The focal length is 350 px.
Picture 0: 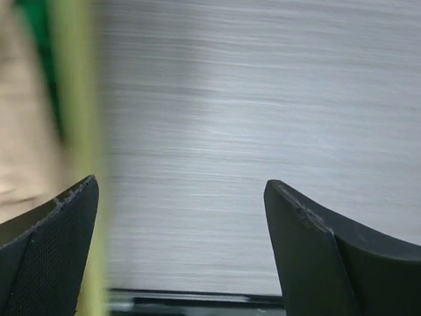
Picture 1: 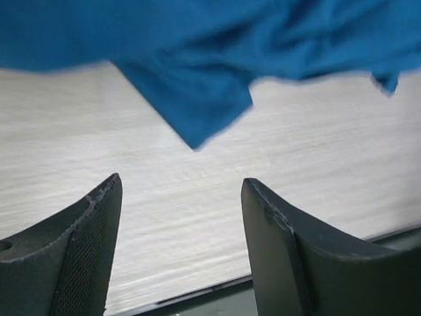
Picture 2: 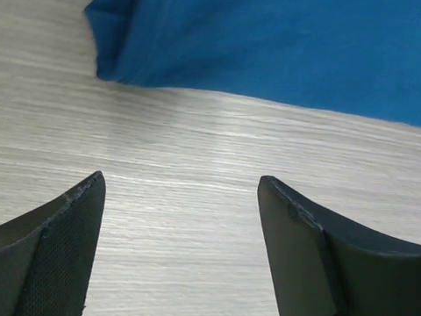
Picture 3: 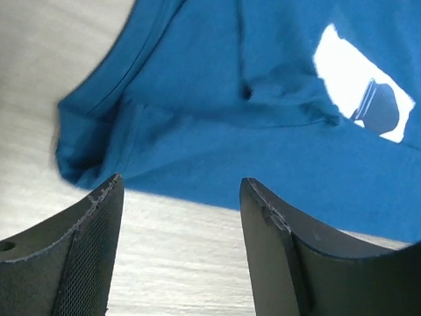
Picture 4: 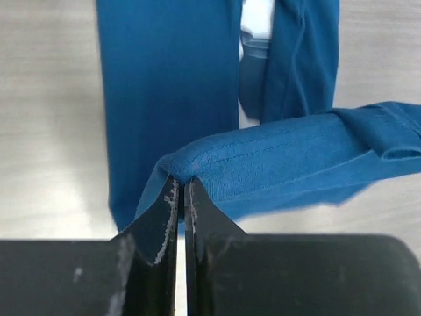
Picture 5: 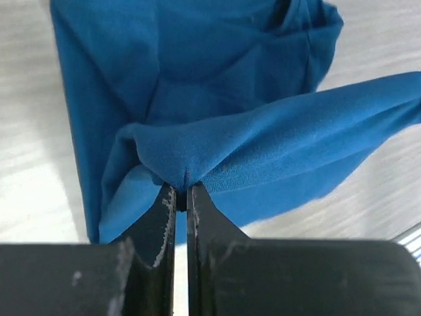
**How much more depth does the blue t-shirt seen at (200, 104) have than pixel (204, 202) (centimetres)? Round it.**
16 centimetres

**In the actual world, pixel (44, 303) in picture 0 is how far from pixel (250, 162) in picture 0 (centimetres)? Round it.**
29 centimetres

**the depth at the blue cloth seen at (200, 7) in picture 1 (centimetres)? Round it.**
18 centimetres

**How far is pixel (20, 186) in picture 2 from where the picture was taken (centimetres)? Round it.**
19 centimetres

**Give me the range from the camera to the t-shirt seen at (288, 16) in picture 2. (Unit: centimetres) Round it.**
19 centimetres

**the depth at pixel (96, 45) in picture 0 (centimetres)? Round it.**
31 centimetres

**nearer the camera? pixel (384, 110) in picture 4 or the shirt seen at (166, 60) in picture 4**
Pixel (384, 110) in picture 4

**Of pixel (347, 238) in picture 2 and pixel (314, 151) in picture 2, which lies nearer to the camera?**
Pixel (347, 238) in picture 2

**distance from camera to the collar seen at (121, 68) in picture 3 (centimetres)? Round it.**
23 centimetres

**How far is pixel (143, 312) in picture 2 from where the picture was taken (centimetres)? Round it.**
25 centimetres

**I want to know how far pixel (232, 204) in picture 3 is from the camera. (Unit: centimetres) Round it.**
31 centimetres

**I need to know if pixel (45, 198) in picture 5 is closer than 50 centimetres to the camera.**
Yes

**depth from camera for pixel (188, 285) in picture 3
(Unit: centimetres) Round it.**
30 centimetres

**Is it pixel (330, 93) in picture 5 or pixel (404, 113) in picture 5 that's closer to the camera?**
Pixel (330, 93) in picture 5

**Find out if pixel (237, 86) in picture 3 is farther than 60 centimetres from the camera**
No

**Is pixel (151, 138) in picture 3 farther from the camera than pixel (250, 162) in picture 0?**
No

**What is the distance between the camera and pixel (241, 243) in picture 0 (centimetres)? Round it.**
39 centimetres

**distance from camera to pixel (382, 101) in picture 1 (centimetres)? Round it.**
32 centimetres

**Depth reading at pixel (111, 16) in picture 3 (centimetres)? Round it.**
22 centimetres

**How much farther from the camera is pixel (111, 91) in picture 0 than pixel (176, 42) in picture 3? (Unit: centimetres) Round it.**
8 centimetres

